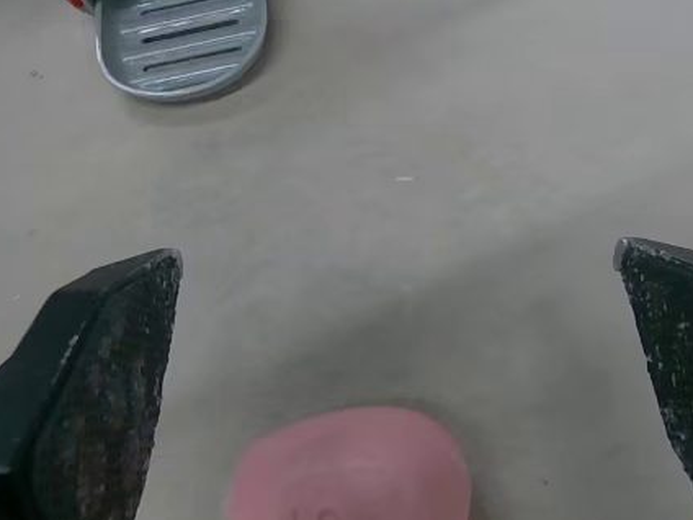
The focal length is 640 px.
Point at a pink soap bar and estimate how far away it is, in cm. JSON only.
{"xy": [347, 497], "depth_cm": 10.6}
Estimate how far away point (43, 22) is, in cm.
22.2
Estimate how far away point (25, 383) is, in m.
0.061
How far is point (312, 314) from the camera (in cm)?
15.1
